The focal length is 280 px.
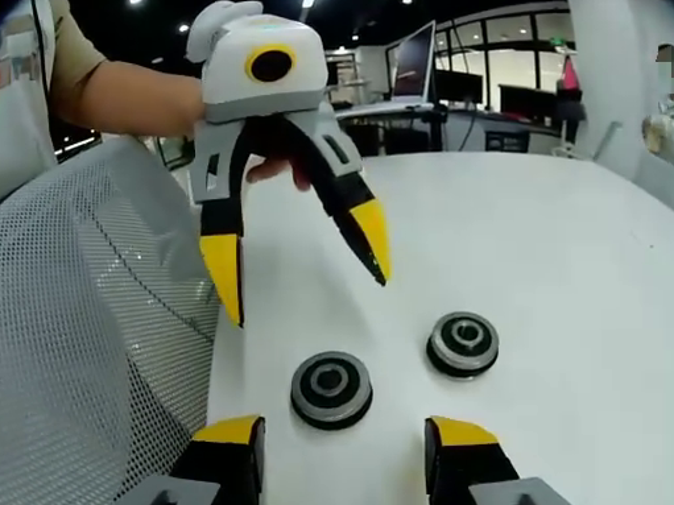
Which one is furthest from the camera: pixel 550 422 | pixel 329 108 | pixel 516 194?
pixel 516 194

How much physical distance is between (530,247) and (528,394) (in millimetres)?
180

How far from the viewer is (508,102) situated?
7.694 feet

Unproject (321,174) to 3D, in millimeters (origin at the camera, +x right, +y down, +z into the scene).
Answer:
(-10, -49, 171)

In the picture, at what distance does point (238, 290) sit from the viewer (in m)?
0.140

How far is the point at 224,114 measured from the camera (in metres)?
0.148

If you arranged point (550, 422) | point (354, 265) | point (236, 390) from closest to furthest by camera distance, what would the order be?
point (550, 422) < point (236, 390) < point (354, 265)

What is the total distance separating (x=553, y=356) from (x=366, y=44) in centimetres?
498.2

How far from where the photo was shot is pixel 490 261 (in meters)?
0.231

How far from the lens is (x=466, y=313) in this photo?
6.29 inches

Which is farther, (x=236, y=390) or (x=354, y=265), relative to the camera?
(x=354, y=265)

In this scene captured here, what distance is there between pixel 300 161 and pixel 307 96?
47 mm

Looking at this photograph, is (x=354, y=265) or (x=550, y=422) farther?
(x=354, y=265)

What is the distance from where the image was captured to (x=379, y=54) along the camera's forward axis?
371.6cm

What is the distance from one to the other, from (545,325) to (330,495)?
18.2cm

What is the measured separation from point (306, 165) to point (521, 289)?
0.639 feet

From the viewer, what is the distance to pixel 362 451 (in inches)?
4.41

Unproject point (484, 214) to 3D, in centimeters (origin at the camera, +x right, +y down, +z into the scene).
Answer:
(18.4, -5.2, 31.4)

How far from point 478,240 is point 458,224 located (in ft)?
0.120

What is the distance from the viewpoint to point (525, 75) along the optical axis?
2.263 m

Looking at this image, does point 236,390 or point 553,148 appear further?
point 553,148

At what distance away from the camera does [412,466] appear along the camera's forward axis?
10.1 cm

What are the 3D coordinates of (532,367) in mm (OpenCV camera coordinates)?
(124, 70, 134)
